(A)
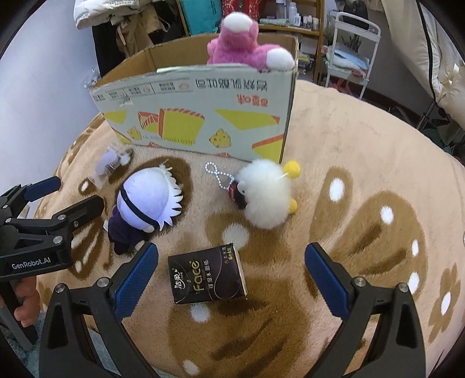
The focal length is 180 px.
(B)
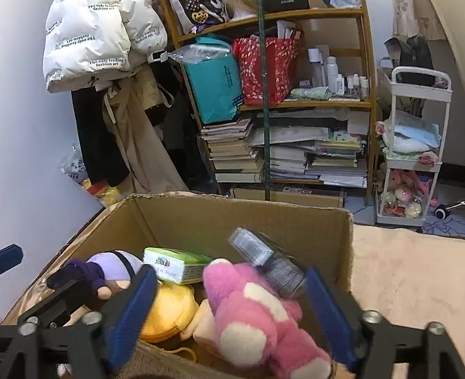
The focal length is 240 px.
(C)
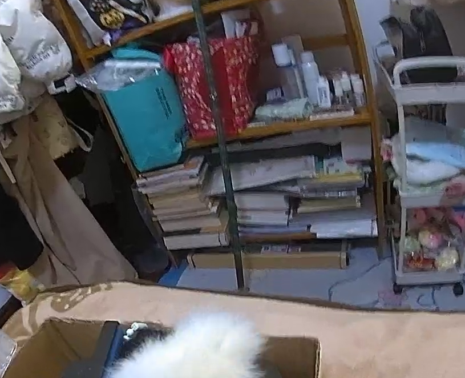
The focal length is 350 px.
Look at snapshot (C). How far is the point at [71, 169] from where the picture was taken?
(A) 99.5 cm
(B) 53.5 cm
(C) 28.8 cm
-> A
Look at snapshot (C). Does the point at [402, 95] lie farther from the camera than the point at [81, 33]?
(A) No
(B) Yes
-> A
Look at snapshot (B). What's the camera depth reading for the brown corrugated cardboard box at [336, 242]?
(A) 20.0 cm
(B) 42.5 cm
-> A
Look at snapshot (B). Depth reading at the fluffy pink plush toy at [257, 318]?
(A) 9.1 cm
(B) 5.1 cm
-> A
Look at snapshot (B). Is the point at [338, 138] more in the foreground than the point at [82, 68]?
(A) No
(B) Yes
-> A
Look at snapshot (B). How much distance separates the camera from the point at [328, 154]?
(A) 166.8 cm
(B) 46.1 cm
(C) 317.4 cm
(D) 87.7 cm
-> D
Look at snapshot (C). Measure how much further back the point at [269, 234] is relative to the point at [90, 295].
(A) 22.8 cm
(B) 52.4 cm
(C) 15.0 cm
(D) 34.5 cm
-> B
